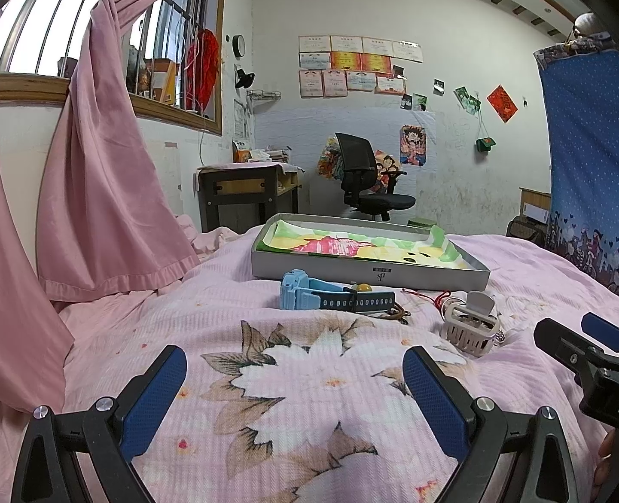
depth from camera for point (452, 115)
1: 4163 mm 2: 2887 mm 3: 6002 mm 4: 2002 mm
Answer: 4
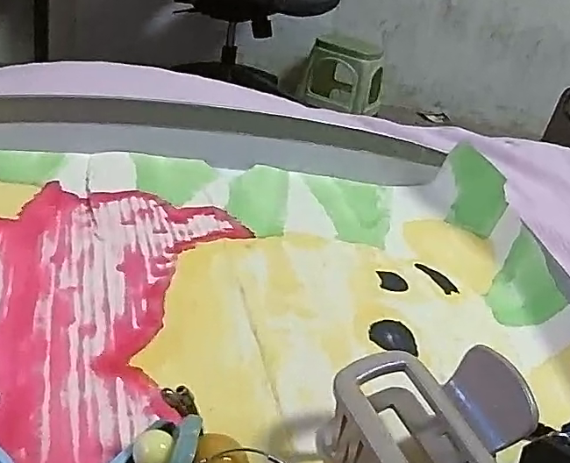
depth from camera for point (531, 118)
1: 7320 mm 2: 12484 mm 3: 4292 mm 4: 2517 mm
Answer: 4
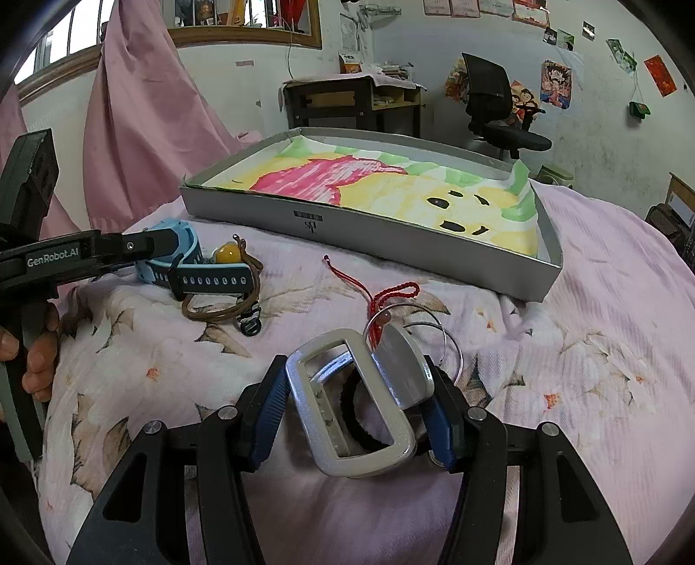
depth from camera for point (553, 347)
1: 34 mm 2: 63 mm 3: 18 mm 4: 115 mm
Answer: 4
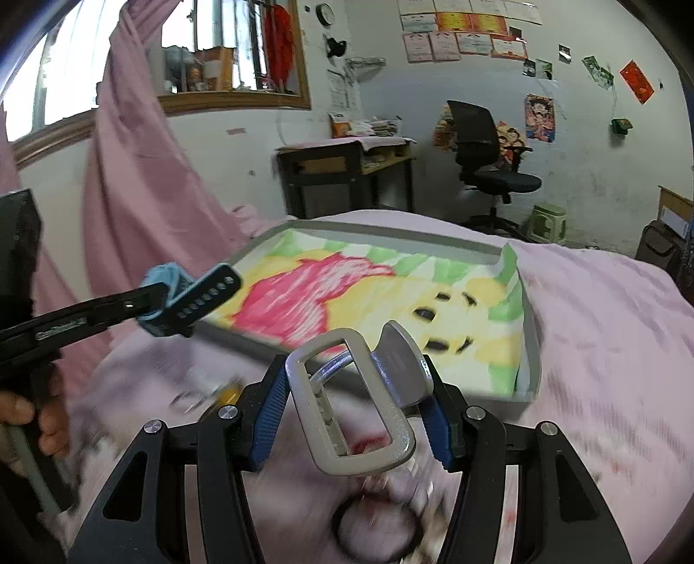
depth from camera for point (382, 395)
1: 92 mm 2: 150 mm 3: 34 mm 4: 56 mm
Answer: 1
